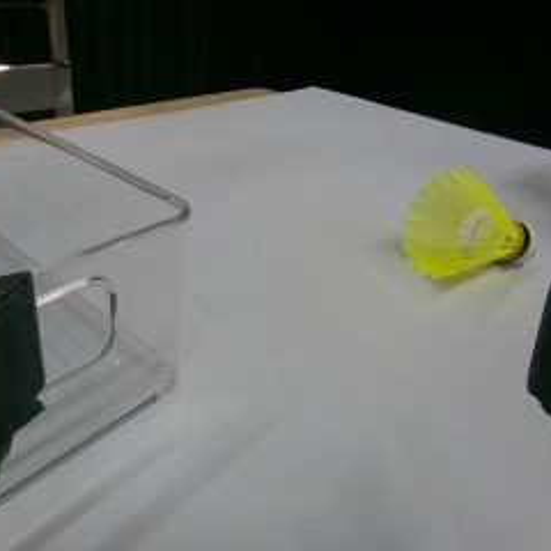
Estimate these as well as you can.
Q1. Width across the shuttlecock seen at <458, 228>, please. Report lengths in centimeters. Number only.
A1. 6.3

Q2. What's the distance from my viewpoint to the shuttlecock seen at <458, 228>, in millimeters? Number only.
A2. 293

